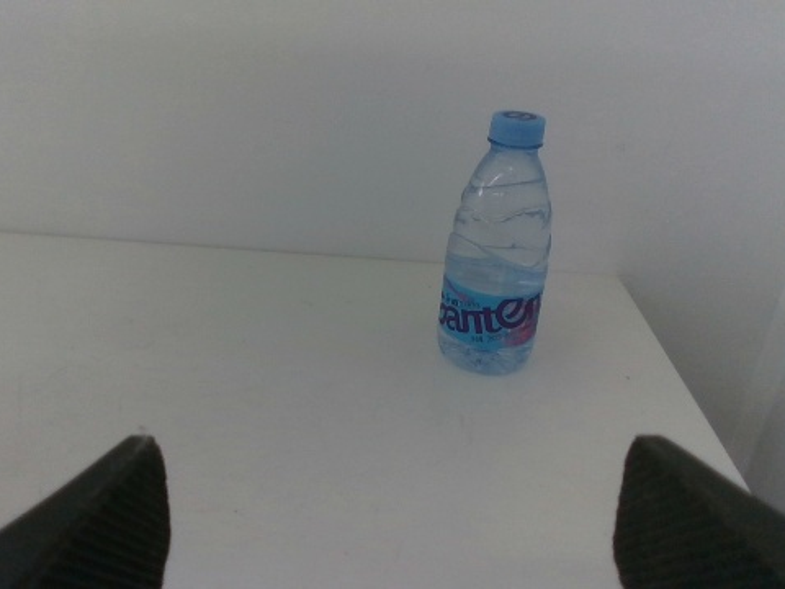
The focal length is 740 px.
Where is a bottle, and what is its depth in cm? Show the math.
Pixel: (497, 247)
Opposite edges: (481, 371), (518, 112)
Size in the image = √((518 - 481)² + (371 - 112)²) = 262 px
Real size ≈ 16.5 cm
Distance = focal length × real size / size in the image = 740 × 16.5 / 262 = 46.6 cm
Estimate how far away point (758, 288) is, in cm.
64.8
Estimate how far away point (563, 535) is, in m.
0.371
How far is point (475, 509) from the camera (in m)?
0.383
